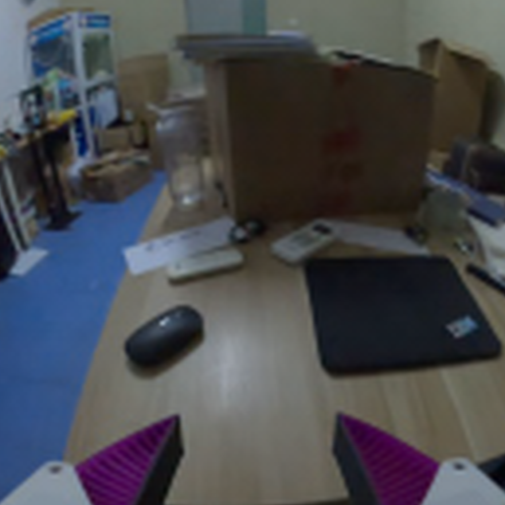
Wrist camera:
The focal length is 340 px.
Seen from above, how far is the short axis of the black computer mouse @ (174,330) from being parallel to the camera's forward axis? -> 49°
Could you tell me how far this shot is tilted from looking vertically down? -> 57°
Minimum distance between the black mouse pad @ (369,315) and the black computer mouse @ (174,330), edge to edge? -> 0.136 meters
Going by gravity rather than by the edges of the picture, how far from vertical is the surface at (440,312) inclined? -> 90°
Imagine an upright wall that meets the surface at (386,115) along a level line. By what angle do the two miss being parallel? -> 1°
